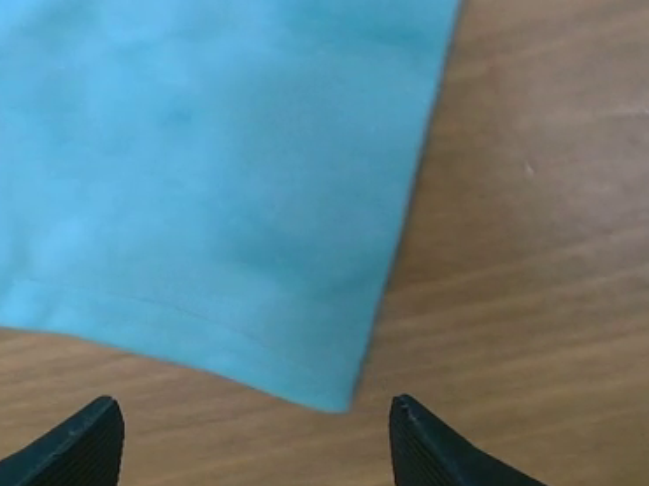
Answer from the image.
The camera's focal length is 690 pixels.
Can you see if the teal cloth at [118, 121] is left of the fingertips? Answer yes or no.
Yes
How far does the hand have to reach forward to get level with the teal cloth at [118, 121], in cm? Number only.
7.6
